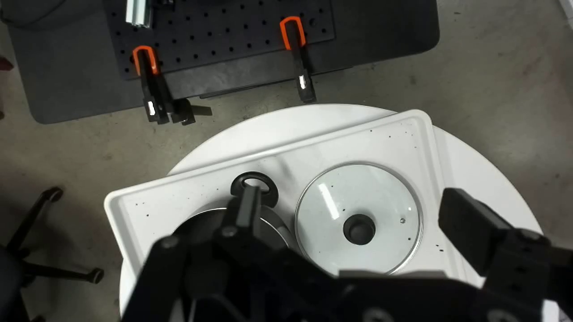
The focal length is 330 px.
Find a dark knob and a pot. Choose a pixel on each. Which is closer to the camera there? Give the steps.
Dark knob: at (359, 228), depth ≈ 58.7 cm
Pot: at (202, 224), depth ≈ 67.7 cm
Depths: 58.7 < 67.7
Closer to the camera: dark knob
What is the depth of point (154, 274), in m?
0.093
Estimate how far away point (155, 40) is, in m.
0.471
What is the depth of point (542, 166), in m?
1.278
